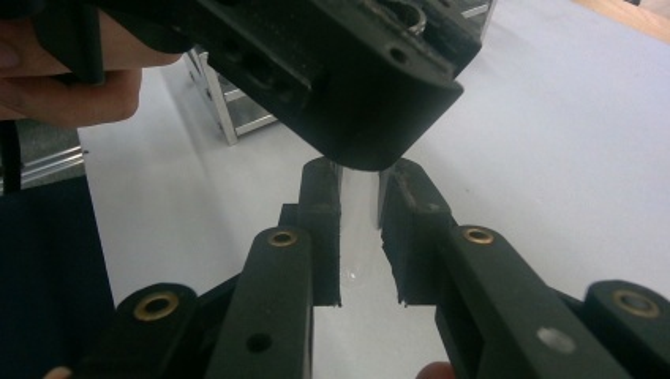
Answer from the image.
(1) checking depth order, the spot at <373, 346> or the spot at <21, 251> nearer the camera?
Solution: the spot at <373, 346>
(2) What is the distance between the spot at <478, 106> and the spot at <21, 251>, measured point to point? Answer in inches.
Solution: 13.4 in
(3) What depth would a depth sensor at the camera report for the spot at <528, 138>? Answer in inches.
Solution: 9.8 in
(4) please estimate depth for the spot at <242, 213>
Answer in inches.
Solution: 8.4 in
